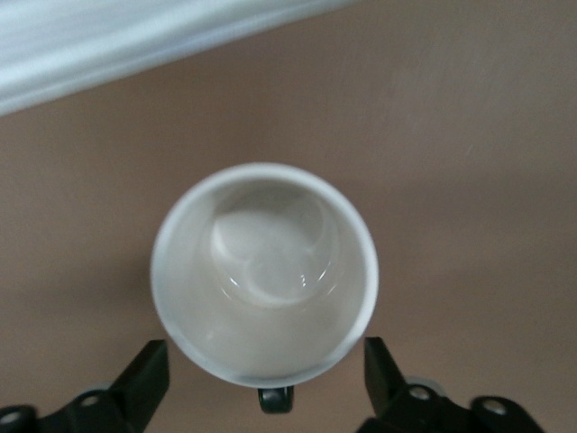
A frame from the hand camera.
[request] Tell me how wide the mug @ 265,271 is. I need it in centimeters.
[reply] Somewhere near 13.5 cm.
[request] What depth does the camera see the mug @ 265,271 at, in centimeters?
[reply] Estimated at 22.7 cm.
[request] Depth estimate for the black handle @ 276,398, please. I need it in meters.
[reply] Depth: 0.236 m.
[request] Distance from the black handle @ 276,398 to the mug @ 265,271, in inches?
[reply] My estimate is 3.5 in.
